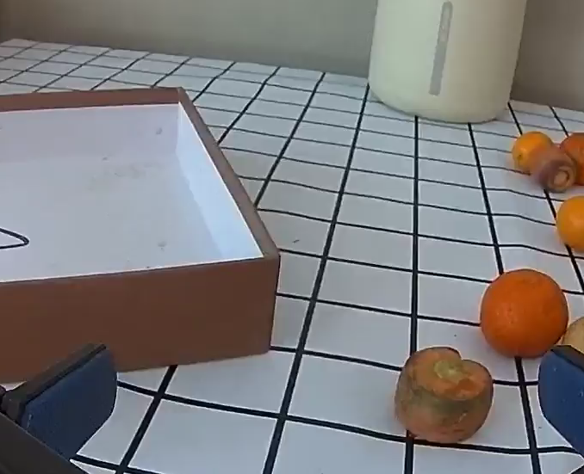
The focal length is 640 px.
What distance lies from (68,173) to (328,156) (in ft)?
0.59

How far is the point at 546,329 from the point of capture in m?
0.26

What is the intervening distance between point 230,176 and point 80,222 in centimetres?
9.4

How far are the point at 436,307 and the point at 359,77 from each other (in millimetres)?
424

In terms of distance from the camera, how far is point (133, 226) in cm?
34.4

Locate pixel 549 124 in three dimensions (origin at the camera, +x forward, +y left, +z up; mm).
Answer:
(566, -242, 104)

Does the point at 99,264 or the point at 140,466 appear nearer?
the point at 140,466

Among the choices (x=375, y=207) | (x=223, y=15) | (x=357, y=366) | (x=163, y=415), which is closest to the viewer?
(x=163, y=415)

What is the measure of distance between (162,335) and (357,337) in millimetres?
87

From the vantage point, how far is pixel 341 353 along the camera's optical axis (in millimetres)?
270

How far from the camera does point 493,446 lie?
224mm

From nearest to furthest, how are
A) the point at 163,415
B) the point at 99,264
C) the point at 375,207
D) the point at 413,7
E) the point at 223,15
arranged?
the point at 163,415, the point at 99,264, the point at 375,207, the point at 413,7, the point at 223,15

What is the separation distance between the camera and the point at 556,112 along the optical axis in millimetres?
604

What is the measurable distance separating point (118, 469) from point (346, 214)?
0.22 meters

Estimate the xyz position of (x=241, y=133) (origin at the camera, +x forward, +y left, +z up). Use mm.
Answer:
(481, 38, 77)

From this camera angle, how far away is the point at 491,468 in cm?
21.5

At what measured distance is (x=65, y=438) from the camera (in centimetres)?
11.1

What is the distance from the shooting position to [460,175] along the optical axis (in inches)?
17.62

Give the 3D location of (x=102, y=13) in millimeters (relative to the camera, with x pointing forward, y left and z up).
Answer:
(696, 223, 257)

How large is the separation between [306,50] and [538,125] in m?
0.26

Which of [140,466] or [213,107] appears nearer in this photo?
[140,466]

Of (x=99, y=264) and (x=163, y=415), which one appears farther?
(x=99, y=264)

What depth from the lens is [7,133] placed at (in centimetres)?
38.3
